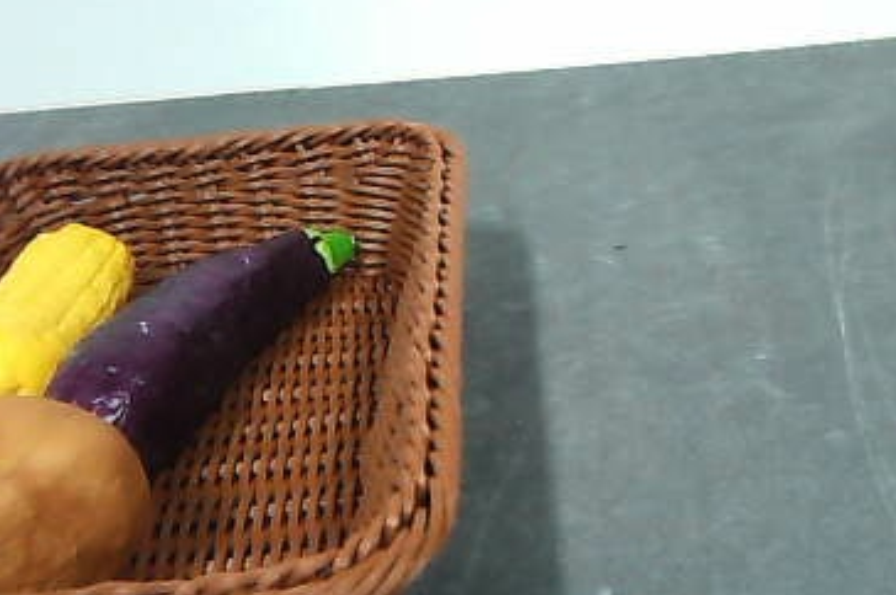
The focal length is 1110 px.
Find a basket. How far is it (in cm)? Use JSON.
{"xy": [306, 505], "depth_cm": 32.9}
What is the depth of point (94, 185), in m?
0.435
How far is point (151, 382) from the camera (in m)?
0.320
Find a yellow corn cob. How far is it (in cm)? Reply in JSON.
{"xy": [72, 274], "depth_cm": 37.8}
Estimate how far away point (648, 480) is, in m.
0.349
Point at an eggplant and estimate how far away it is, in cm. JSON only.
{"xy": [158, 365], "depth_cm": 32.6}
